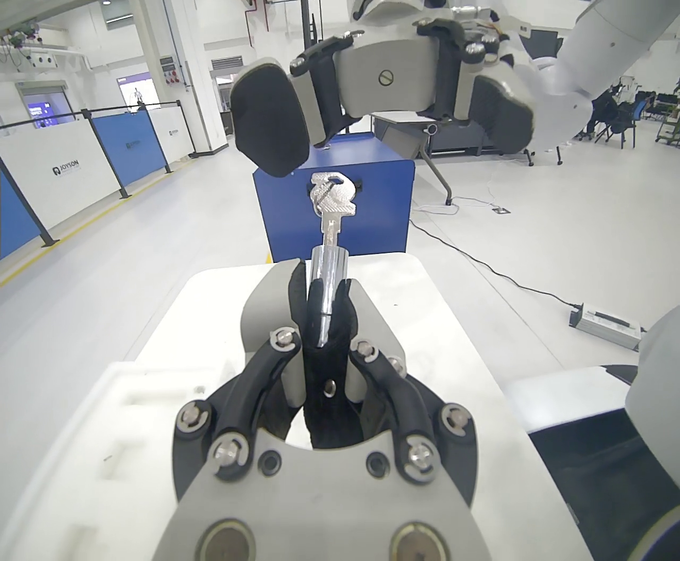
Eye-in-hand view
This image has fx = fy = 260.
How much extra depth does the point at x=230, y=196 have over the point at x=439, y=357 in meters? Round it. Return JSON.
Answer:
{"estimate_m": 2.7}
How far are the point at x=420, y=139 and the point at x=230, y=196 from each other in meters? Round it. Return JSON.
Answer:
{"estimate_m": 2.3}
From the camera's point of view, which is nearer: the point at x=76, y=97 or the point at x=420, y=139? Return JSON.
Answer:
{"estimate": "point at x=420, y=139"}
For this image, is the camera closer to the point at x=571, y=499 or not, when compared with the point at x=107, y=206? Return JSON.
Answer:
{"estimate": true}
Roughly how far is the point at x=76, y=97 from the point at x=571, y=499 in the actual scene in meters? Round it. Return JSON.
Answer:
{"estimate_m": 7.2}
